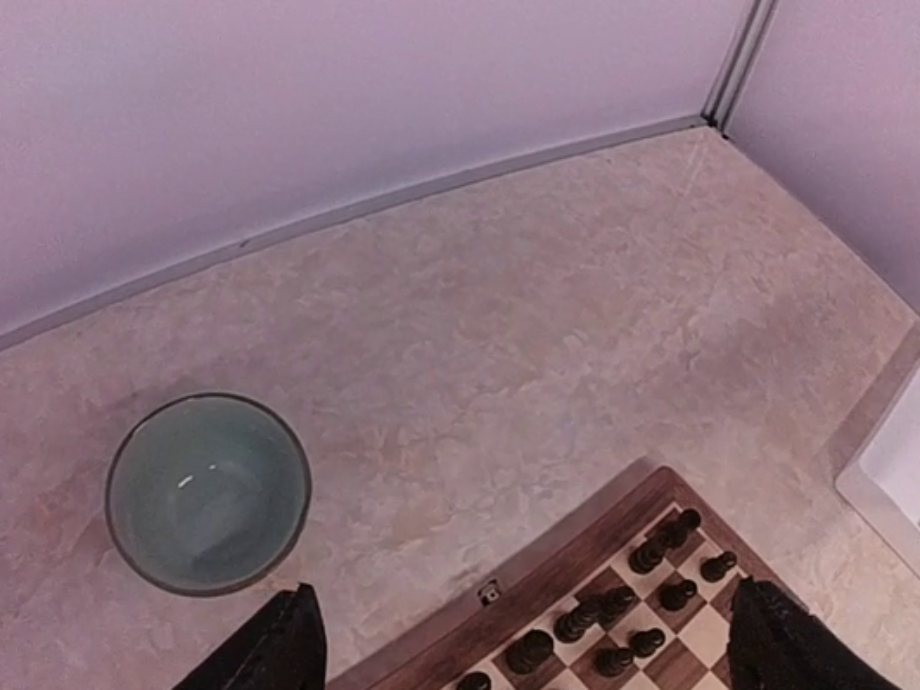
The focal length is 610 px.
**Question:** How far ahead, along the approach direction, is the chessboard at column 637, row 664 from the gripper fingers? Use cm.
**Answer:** about 12.4cm

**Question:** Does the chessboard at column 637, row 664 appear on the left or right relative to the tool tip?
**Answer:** right

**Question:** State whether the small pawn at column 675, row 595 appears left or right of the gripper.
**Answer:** right

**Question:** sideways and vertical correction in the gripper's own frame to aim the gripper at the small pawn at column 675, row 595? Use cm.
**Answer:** right by 9.0cm; down by 19.6cm

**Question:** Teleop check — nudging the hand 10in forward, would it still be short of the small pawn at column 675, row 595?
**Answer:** no

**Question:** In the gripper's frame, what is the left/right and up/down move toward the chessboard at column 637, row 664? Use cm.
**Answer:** right by 6.7cm; down by 22.2cm

